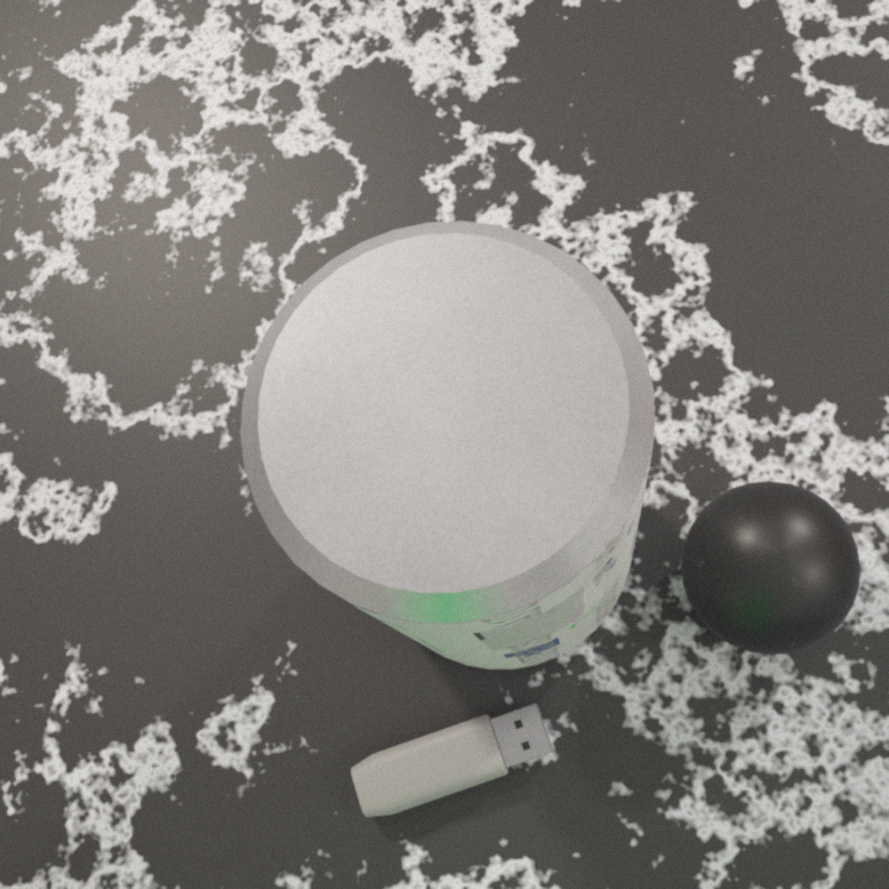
**What depth would a depth sensor at the camera report for the ball seen at 771,567 in inches? Answer in a sentence.**
The ball seen at 771,567 has a depth from the camera of 9.6 inches.

**Estimate how far from the lens the USB stick seen at 449,761 is. Give it in inches. Answer in a sentence.**
The camera depth at the USB stick seen at 449,761 is 10.7 inches.

**Which is more close to camera, the point at 756,427 or the can seen at 455,439? Answer in a sentence.**
Of the point at 756,427 and the can seen at 455,439, the one in front from the camera's view is the can seen at 455,439.

**distance camera the point at 516,447
Give it in inches. Answer in a sentence.**
The z-distance from the camera to the point at 516,447 is 6.8 inches.

**How far does the can seen at 455,439 sit from the point at 516,447 in inches? Answer in a sentence.**
As the crow flies, the point at 516,447 to the can seen at 455,439 is 0.4 inches.

